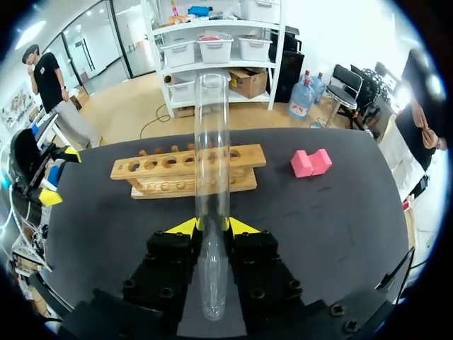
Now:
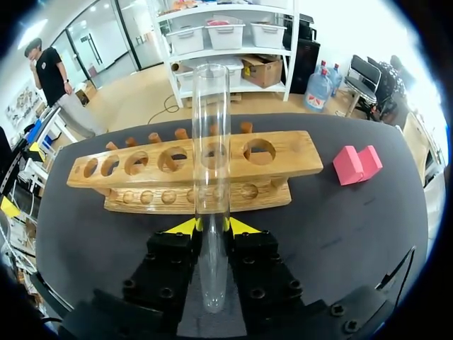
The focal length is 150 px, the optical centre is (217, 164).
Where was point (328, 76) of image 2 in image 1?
[311, 85]
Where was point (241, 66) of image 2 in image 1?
[229, 78]
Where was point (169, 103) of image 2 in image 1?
[161, 113]
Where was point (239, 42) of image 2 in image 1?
[227, 56]
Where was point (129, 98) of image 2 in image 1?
[121, 106]
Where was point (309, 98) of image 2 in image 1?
[293, 107]
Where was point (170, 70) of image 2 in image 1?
[162, 81]
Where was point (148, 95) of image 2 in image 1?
[141, 103]
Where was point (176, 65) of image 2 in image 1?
[169, 77]
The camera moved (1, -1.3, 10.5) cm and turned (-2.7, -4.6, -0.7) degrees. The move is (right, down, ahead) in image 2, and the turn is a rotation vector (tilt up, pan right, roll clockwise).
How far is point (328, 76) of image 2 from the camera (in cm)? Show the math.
Same point in image 1: (311, 85)
Lens distortion: too large to triangulate
Depth by eye ≈ 116.9 cm
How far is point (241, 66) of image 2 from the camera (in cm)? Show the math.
Same point in image 1: (229, 78)
Lens distortion: too large to triangulate
Depth by eye ≈ 112.7 cm
